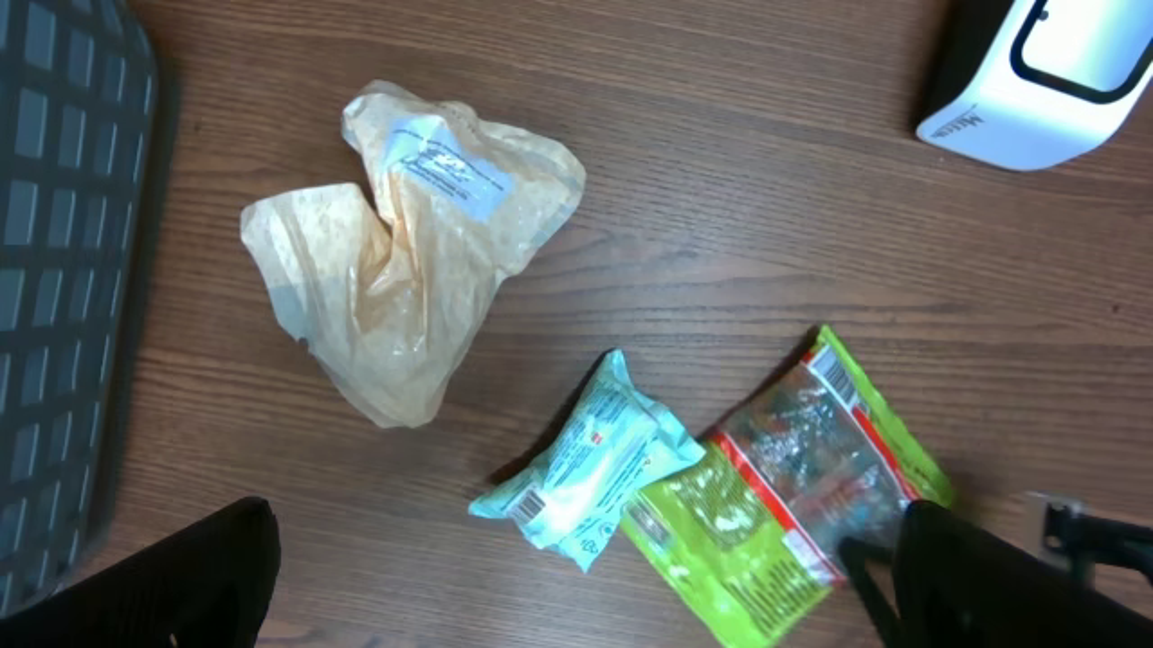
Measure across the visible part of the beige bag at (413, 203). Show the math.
Physical span ≈ 16.0 cm
Endpoints: (313, 351), (475, 113)
Span in pixels = √((475 − 313)² + (351 − 113)²) = 288 px
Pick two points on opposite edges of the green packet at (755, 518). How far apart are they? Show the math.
Physical span ≈ 18.5 cm
Endpoints: (671, 586), (892, 410)
Span in pixels = √((892 − 671)² + (586 − 410)²) = 283 px
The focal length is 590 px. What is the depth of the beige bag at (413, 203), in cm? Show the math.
Depth = focal length × physical span ÷ span in pixels = 590 × 16.0 ÷ 288 = 32.8 cm
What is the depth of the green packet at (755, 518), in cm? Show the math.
Depth = focal length × physical span ÷ span in pixels = 590 × 18.5 ÷ 283 = 38.6 cm
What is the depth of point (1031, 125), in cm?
32.4
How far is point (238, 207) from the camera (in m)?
0.357
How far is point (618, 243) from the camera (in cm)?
37.2
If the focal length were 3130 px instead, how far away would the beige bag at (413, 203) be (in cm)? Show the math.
Depth = focal length × physical span ÷ span in pixels = 3130 × 16.0 ÷ 288 = 173.9 cm
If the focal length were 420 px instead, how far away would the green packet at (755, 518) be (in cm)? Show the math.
Depth = focal length × physical span ÷ span in pixels = 420 × 18.5 ÷ 283 = 27.5 cm
